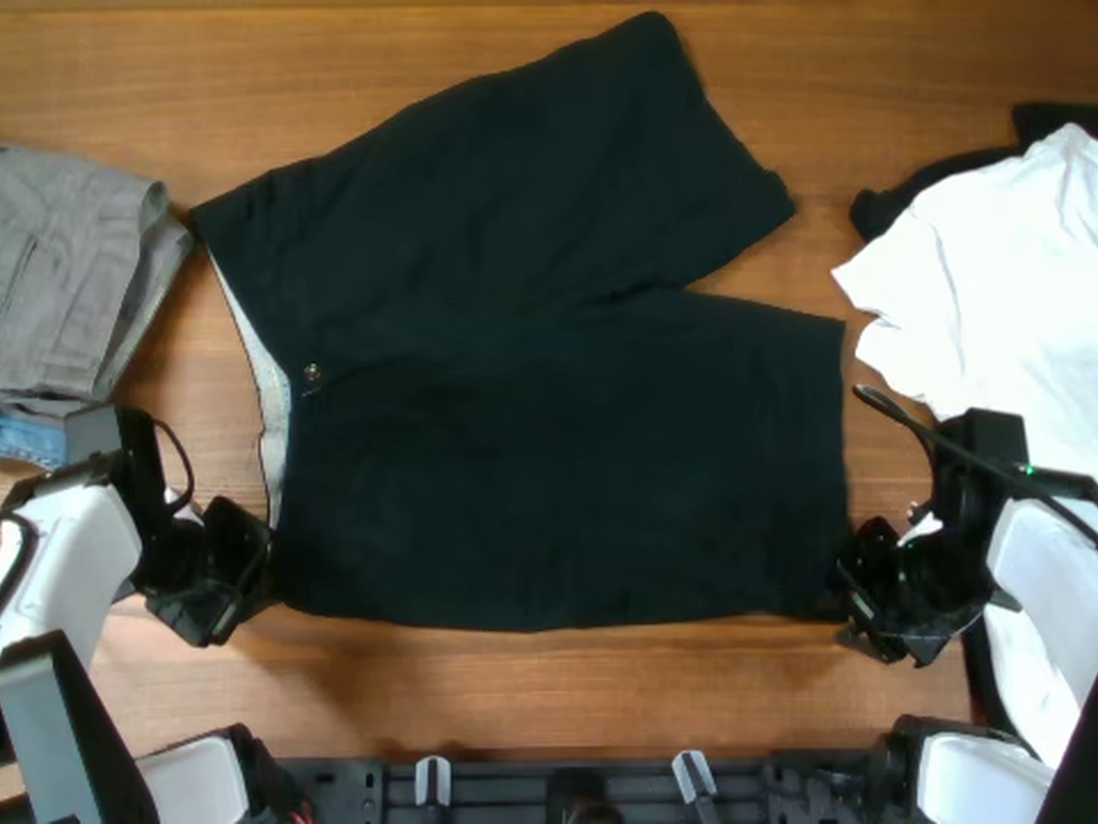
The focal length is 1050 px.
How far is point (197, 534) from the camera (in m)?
0.754
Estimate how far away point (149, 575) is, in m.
0.707
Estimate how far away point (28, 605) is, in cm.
49.2
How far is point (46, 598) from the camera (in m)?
0.498
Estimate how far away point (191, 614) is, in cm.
78.6
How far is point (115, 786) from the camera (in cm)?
45.0
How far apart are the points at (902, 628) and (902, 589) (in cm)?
4.1
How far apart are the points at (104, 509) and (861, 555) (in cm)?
53.2
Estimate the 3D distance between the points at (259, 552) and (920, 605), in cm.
48.4
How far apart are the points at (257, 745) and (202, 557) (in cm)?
13.7
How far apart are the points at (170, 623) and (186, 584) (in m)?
0.068
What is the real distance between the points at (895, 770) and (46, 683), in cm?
53.7
